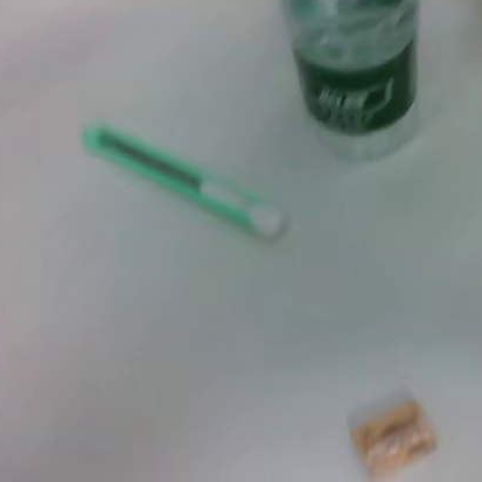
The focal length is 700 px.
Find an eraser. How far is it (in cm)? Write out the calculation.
Pixel: (393, 437)
Edge pixels: (361, 456), (426, 421)
Size in the image = √((426 − 361)² + (456 − 421)²) = 74 px
Physical size ≈ 3.2 cm
Depth = focal length × physical size / size in the image = 700 × 3.2 / 74 = 30.3 cm
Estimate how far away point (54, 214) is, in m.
0.377
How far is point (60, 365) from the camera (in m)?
0.338
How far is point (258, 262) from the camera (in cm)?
35.6
